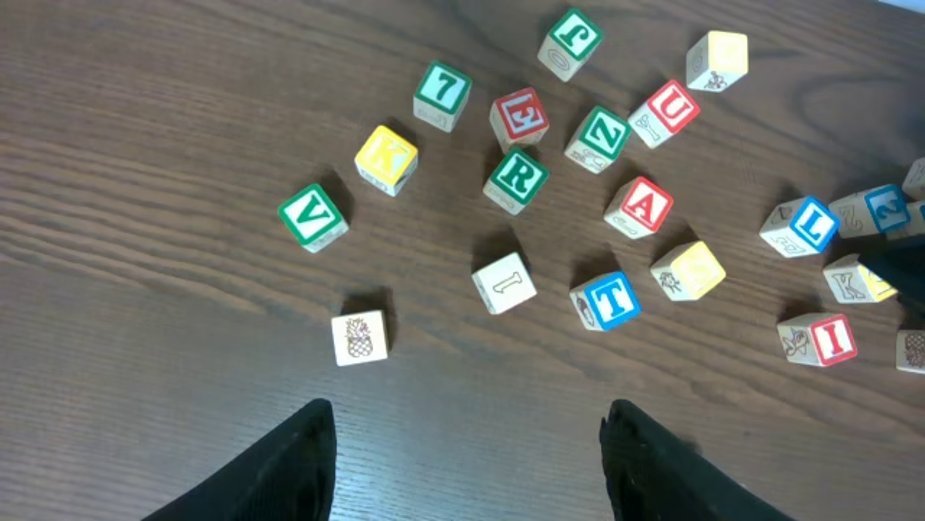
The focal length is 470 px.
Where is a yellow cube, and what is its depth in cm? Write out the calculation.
Location: (386, 158)
Endpoints: (372, 182), (403, 138)
Size in the image = √((403 − 372)² + (182 − 138)²) = 54 px
True size ≈ 3.4 cm
Distance = focal length × true size / size in the image = 470 × 3.4 / 54 = 29.6 cm
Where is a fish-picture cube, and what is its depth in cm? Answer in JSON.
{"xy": [801, 225], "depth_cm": 32.5}
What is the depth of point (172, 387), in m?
0.30
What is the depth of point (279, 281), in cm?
31.2
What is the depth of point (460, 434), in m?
0.31
